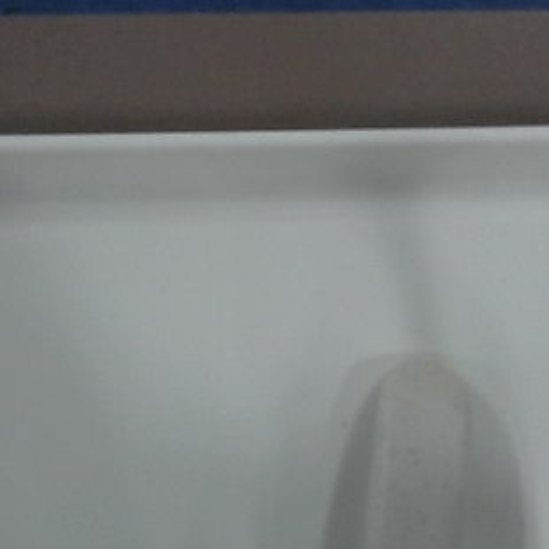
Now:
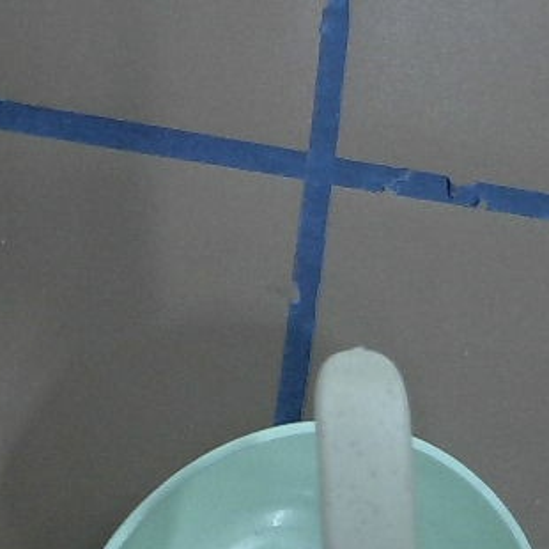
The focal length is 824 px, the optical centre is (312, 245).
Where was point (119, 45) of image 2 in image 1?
out of view
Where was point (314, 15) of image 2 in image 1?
out of view
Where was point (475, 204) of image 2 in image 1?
out of view
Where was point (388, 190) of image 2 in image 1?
out of view
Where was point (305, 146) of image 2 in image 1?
out of view
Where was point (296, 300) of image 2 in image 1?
out of view
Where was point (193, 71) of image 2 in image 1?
out of view
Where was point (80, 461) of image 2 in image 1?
out of view
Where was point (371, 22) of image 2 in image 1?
out of view
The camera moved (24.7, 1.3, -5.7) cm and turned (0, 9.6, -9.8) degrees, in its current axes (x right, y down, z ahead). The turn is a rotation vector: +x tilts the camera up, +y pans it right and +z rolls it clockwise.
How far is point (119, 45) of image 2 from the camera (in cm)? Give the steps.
Match in image 1: out of view, so can't triangulate
Depth: about 27.2 cm
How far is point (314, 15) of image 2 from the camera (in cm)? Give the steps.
Match in image 1: out of view, so can't triangulate
Depth: about 28.8 cm
